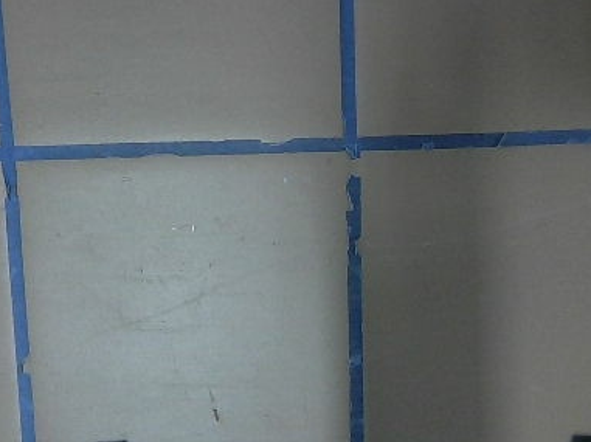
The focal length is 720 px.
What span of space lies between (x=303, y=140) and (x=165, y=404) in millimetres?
215

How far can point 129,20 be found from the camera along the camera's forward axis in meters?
0.480

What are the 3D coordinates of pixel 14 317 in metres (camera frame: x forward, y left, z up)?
(0.515, 0.201, -0.069)

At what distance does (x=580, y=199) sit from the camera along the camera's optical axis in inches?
19.71

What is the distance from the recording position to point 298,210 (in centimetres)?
50.2

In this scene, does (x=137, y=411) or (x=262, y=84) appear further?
(x=137, y=411)

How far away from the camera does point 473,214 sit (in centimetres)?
50.2

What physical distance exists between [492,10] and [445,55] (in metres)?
0.042

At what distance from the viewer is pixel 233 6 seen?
0.479 meters

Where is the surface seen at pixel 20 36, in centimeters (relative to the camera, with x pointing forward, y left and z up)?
(48.2, 18.6, 12.5)

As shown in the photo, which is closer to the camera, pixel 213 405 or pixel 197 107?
pixel 197 107

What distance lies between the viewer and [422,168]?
1.631 feet

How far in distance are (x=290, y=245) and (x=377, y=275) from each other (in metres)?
0.065

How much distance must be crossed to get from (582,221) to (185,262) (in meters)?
0.279

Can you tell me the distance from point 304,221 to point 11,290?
8.44 inches

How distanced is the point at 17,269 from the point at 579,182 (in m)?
0.398

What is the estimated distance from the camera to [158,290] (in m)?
0.511

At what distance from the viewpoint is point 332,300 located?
0.512 m

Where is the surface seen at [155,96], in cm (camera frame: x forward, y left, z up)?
(48.9, 9.6, 8.5)

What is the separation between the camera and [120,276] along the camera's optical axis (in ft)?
1.672
